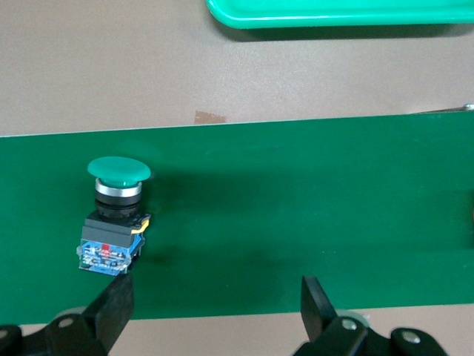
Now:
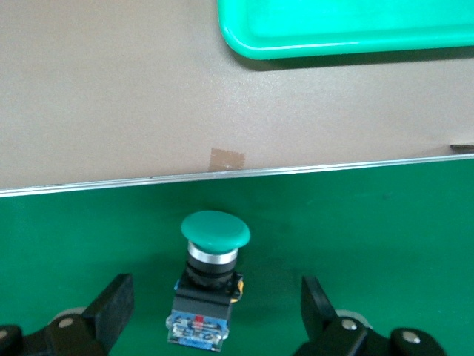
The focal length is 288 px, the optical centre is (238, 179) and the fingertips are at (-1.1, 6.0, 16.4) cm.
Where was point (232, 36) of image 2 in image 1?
[216, 7]
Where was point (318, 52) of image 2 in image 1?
[291, 24]
